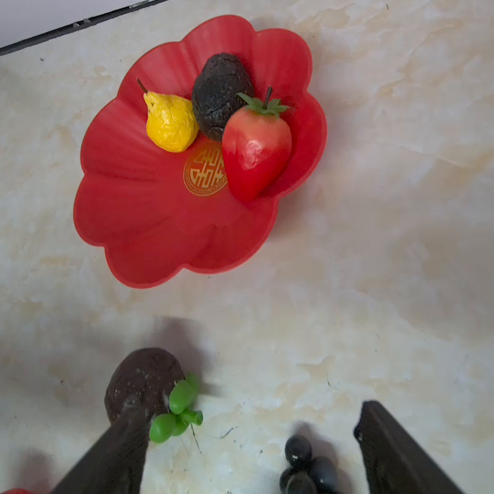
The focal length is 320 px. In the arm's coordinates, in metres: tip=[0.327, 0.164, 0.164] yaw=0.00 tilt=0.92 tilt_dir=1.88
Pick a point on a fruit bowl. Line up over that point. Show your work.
Fruit bowl: pixel (156, 208)
Where the gripper would land: (333, 401)
Gap right in the image ≈ -0.167 m
Gap up in the image ≈ 0.170 m
Image right, in the arm's axes = (cos(yaw), sin(yaw)) = (cos(0.00), sin(0.00)) = (1.000, 0.000)
Image up, in the arm's axes = (-sin(yaw), cos(yaw)) = (0.000, 1.000)
Move = gap right × image right + gap up × image up = -0.167 × (1.000, 0.000) + 0.170 × (0.000, 1.000) = (-0.167, 0.170) m
New position = tip + move = (0.327, 0.164) + (-0.167, 0.170) = (0.160, 0.334) m
Length of the move = √((-0.167)² + 0.170²) = 0.238 m
Lined up to begin with (within 0.02 m)? 0.238 ≥ 0.02, so no
